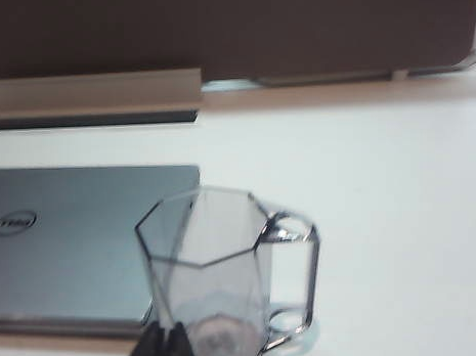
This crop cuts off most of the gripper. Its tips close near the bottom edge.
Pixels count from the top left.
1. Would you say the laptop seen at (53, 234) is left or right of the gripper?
left
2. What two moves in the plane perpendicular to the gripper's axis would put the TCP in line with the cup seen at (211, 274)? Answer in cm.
Move the gripper 0.6 centimetres right and 10.0 centimetres down.
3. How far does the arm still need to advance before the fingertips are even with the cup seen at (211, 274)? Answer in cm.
About 11.7 centimetres, forward only.
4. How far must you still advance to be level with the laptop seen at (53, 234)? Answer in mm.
261 millimetres along the approach axis.
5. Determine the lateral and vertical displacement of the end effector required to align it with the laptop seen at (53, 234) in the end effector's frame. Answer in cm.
Shift 14.0 centimetres left and 19.8 centimetres down.
